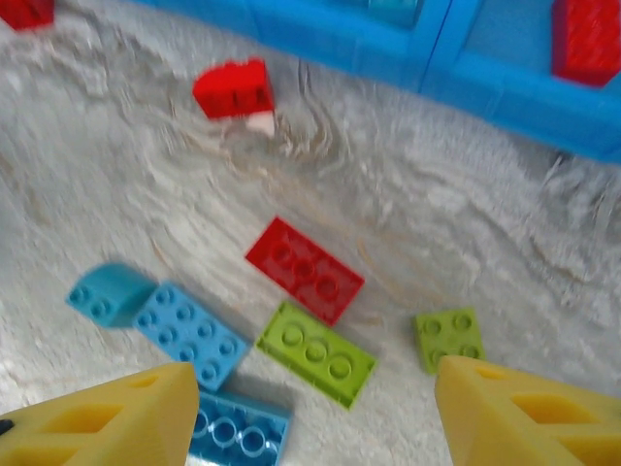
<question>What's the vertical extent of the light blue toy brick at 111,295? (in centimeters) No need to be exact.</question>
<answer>Its top is 3 cm up.</answer>
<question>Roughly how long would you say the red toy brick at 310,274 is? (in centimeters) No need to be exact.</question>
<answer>Somewhere around 6 cm.</answer>
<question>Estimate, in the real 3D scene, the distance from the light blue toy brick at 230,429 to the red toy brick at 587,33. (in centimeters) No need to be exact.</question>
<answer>Best guess: 31 cm.</answer>
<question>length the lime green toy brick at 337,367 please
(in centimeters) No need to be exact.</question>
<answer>I'd say 6 cm.</answer>
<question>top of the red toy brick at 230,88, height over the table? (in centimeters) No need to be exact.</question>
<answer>Its top is 3 cm up.</answer>
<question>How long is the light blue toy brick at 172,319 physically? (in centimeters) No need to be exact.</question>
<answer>Somewhere around 6 cm.</answer>
